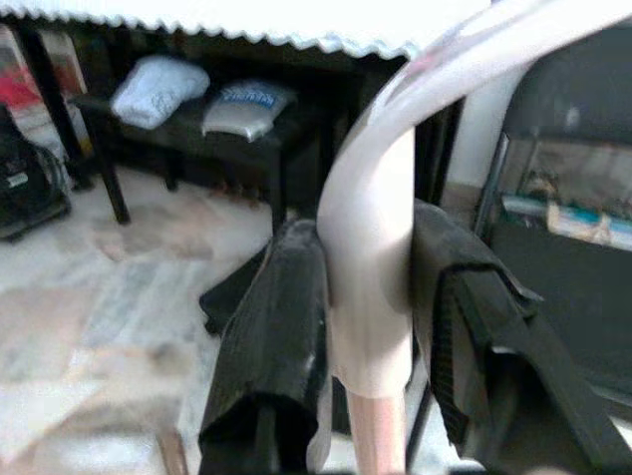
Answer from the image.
Q1. which is deeper the surface at (x=293, y=93) or the surface at (x=570, y=68)
A1. The surface at (x=293, y=93)

Q2. Please report the distance between the lens and the surface at (x=146, y=352).
A2. 94.7 centimeters

Q3. Distance of the surface at (x=399, y=421) from the lens?
A3. 12.0 centimeters

